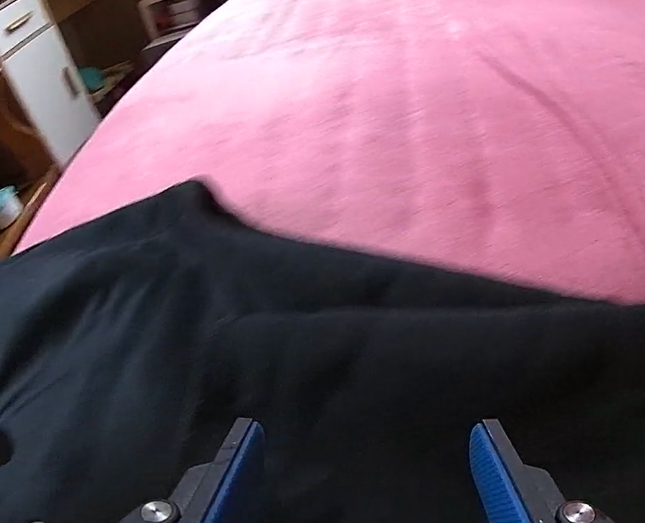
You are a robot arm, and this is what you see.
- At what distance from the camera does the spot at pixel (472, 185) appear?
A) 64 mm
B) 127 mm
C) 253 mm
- C
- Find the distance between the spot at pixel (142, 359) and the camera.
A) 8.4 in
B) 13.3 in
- A
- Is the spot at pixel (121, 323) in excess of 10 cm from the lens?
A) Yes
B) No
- A
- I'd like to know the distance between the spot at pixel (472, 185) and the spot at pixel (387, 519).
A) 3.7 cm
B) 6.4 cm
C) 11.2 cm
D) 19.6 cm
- D
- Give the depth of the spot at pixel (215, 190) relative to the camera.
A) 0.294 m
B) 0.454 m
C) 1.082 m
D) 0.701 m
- A
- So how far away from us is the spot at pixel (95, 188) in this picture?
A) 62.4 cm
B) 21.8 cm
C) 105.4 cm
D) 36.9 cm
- D
